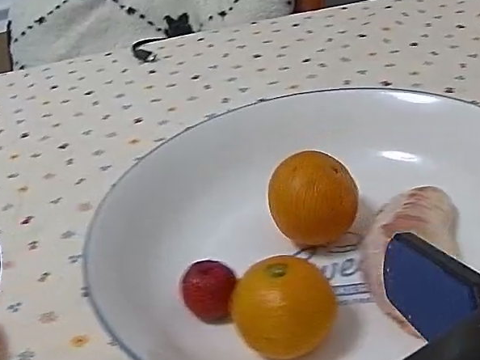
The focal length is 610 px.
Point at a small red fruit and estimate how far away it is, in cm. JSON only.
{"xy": [204, 284], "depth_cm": 23.1}
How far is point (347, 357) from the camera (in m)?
0.204
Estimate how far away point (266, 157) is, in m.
0.316
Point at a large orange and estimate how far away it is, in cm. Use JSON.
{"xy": [281, 306], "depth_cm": 19.8}
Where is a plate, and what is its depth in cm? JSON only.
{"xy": [191, 200], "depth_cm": 29.7}
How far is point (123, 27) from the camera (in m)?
0.904
